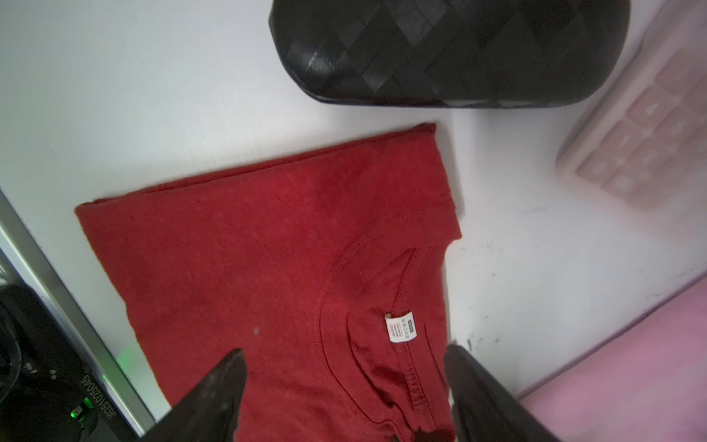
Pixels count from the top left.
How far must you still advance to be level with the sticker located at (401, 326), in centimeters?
6.7
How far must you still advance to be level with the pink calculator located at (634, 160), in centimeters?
8.2
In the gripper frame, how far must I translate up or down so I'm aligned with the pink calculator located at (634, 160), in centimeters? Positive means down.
-5.1
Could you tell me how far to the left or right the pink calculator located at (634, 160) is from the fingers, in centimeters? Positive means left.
-16.8
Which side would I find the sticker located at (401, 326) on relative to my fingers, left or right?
right
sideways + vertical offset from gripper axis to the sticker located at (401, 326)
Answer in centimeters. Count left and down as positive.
[-3.8, 6.1]
